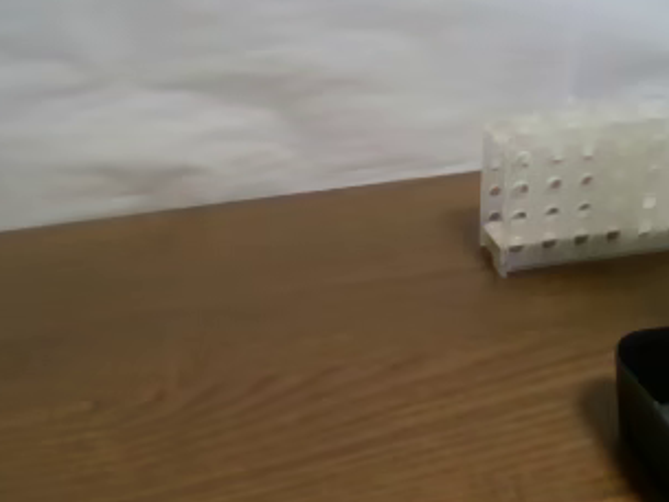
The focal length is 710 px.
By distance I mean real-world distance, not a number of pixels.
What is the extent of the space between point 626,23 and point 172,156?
1.296 feet

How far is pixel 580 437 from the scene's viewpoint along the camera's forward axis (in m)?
0.339

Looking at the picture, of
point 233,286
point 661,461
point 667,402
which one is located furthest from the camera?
point 233,286

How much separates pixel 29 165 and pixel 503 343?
1.389ft

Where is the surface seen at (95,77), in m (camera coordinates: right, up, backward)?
(-0.193, 0.139, -0.577)

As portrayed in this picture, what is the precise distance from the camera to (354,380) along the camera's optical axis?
392 mm

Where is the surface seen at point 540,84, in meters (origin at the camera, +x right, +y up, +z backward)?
(0.175, 0.141, -0.623)

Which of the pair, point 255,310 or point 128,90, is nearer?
point 255,310

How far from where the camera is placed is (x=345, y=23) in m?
0.582

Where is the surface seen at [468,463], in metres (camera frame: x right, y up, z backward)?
(0.063, -0.100, -0.328)

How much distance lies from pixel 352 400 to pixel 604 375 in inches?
5.31

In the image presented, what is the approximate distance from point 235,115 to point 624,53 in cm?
33.1

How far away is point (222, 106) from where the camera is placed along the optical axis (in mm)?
599

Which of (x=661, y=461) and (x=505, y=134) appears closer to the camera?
(x=661, y=461)

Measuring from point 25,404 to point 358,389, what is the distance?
19.1 cm

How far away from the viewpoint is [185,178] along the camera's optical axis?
623mm

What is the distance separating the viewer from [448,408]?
36.5 cm

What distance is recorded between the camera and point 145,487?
32.9 cm

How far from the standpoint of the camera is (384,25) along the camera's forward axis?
0.587 meters

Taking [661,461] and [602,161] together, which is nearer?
[661,461]

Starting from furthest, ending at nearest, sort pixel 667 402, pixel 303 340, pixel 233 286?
pixel 233 286 → pixel 303 340 → pixel 667 402

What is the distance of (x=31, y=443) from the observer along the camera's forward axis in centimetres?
36.4

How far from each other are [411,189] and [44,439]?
0.369 metres
